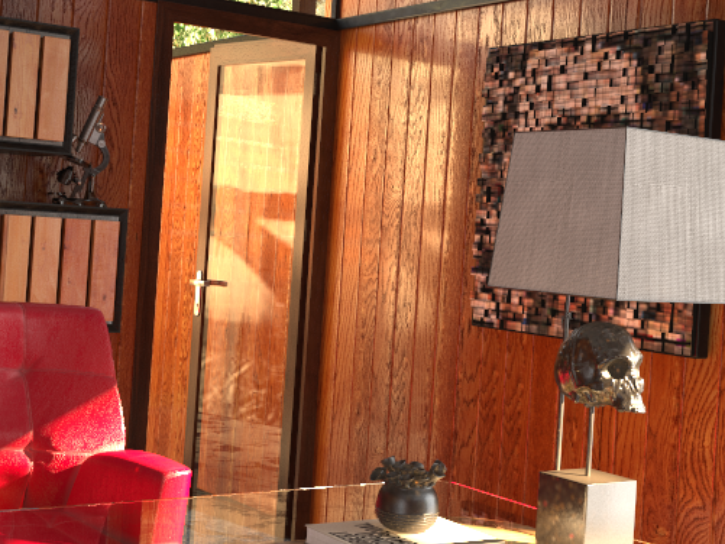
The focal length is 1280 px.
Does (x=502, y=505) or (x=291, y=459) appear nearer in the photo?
(x=502, y=505)

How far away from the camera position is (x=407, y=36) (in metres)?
4.43

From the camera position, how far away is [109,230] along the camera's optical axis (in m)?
3.99

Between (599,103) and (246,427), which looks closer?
(599,103)

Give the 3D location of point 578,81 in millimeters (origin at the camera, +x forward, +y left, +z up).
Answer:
(3640, -617, 545)

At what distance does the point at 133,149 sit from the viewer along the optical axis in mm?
4361

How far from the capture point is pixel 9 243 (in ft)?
12.5

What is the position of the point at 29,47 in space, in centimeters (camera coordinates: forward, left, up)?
(381, 99, 67)

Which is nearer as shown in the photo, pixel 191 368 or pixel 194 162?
pixel 191 368

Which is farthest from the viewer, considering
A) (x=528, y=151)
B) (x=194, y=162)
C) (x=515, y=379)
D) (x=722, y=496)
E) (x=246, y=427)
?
(x=194, y=162)

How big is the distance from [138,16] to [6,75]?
0.67 m

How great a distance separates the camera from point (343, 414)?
468cm

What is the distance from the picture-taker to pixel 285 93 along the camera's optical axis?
495 centimetres

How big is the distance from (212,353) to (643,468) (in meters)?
2.23

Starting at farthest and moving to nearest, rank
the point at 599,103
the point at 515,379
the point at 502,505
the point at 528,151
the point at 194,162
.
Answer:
the point at 194,162 → the point at 515,379 → the point at 599,103 → the point at 502,505 → the point at 528,151

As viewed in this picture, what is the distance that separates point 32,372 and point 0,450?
0.63ft

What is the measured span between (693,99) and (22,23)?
6.46ft

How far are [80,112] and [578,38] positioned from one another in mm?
1669

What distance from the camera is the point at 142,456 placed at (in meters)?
2.84

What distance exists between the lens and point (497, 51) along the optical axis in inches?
155

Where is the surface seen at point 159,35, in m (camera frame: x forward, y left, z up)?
(4.38, 0.69, 0.81)

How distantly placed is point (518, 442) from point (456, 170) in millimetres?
910

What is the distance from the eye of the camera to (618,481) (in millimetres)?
2213
